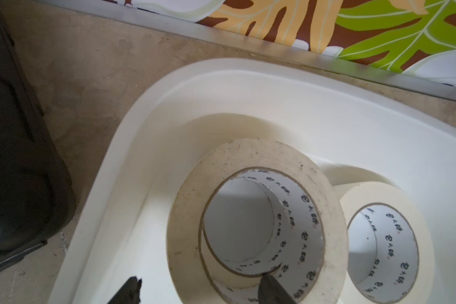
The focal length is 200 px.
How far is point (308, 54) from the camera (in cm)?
27.1
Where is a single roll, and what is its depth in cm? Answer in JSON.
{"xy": [374, 192], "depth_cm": 18.1}
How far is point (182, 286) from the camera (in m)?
0.107
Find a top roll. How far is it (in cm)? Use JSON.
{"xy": [257, 154], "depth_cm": 12.6}
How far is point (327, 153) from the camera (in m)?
0.192
